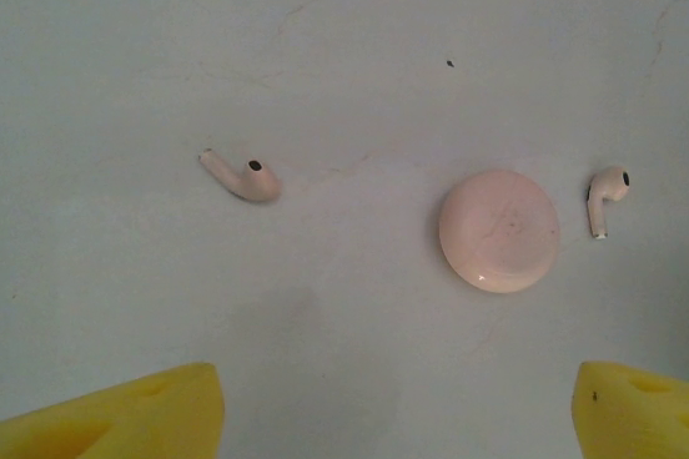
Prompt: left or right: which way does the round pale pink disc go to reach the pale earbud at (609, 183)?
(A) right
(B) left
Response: A

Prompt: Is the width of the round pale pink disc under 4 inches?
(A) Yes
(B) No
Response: A

